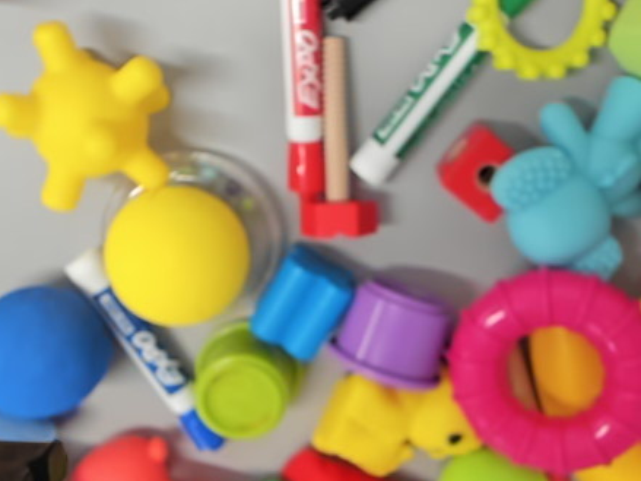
1. What's the camera depth reading for pixel <273, 293>?
351 millimetres.
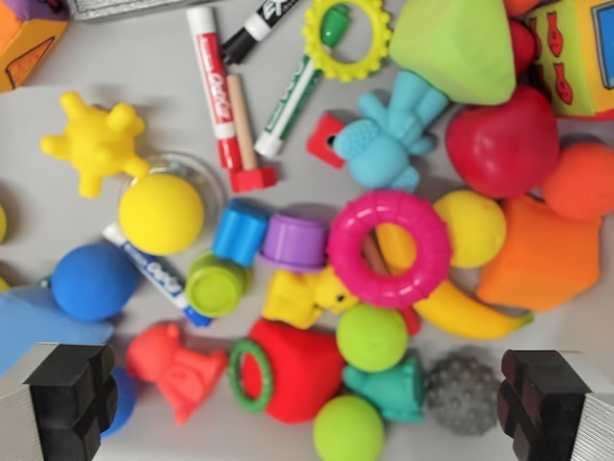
2. What's the camera depth reading for pixel <324, 344>?
434 millimetres.
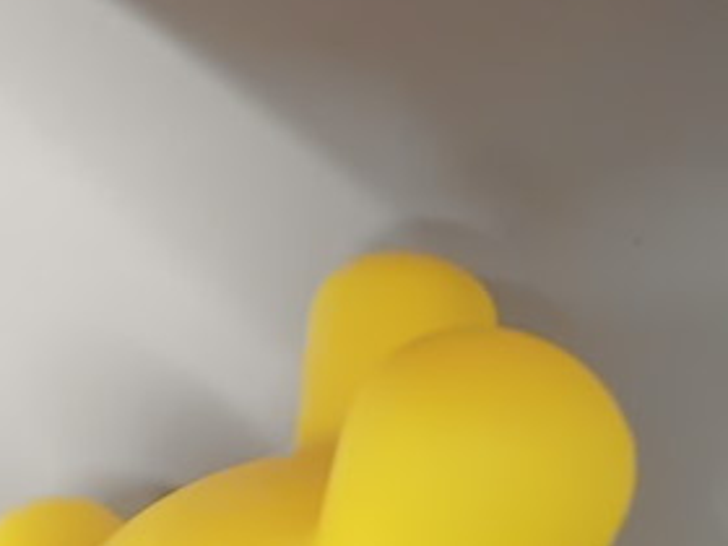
3. What's the camera depth reading for pixel <419, 274>?
94 millimetres.
